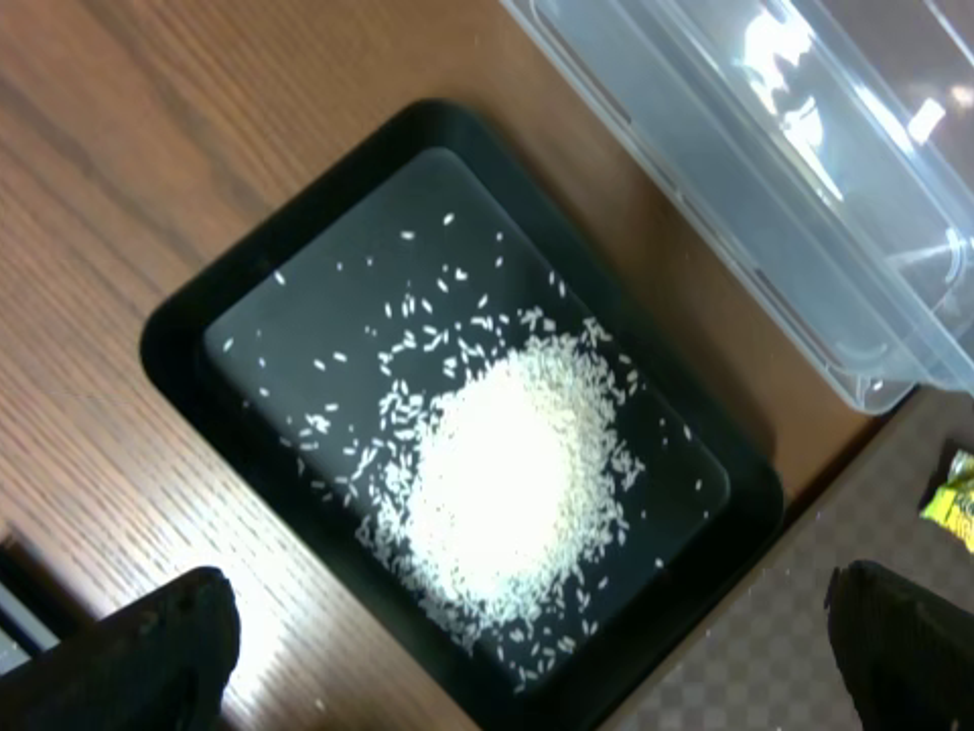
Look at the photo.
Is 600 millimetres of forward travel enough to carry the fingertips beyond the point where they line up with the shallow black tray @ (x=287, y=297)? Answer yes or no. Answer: Yes
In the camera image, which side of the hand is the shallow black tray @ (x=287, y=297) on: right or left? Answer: Left
